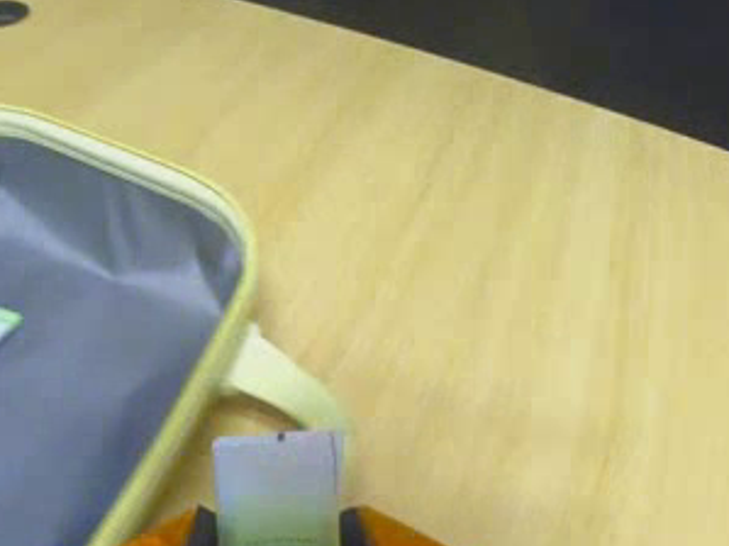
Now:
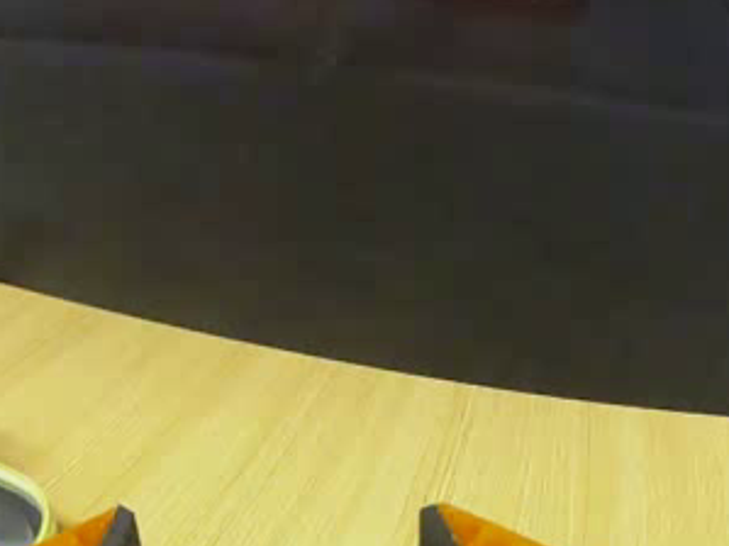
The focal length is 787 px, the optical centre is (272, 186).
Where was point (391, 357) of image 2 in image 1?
[574, 83]
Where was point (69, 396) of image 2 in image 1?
[208, 91]
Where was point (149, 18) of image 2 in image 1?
out of view
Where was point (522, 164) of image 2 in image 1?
out of view
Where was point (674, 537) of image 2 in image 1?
out of view
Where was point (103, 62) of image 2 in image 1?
out of view
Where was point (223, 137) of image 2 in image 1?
out of view
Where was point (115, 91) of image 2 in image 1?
out of view
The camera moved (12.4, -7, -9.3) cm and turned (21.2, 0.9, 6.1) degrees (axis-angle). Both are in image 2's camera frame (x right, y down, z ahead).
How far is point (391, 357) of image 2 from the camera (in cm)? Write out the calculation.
Same point in image 1: (574, 83)
Lens distortion: too large to triangulate
Depth by eye ≈ 68.2 cm
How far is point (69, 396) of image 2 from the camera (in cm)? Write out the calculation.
Same point in image 1: (208, 91)
Lens distortion: too large to triangulate
Depth by eye ≈ 64.8 cm
